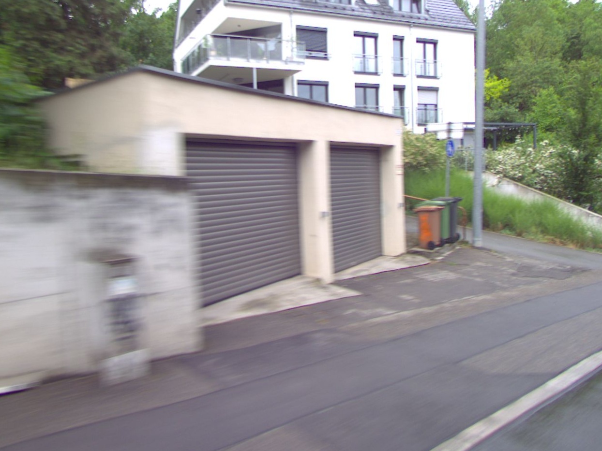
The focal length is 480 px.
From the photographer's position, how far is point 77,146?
4821 mm

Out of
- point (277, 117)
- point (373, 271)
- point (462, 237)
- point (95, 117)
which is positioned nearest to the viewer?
point (95, 117)

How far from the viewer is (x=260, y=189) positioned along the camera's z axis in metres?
6.88

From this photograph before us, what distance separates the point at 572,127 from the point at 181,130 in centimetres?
1935

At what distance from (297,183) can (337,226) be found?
1534 mm

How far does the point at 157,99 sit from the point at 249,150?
1.94m

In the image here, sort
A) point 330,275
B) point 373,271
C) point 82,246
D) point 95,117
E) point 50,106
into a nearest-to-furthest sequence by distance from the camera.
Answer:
point 82,246 → point 95,117 → point 50,106 → point 330,275 → point 373,271

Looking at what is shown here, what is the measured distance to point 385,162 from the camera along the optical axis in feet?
34.3

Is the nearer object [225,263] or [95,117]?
[95,117]

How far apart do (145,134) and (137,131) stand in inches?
5.2

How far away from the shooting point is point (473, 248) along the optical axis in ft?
39.5

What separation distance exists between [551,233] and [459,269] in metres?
6.76

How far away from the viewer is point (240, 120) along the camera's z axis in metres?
6.02

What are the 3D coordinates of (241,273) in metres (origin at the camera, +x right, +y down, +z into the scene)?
(-0.82, 0.63, 6.54)

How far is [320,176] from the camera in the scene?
7.71m

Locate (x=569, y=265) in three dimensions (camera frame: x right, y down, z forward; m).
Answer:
(5.91, 0.83, 11.26)

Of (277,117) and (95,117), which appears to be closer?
(95,117)

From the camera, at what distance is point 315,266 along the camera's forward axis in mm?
7841

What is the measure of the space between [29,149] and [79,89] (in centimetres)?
100

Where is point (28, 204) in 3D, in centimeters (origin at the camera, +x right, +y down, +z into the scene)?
(-199, -15, 334)

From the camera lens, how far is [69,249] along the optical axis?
357 cm

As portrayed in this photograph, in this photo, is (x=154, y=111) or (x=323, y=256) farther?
(x=323, y=256)

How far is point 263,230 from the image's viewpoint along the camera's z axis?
6947mm
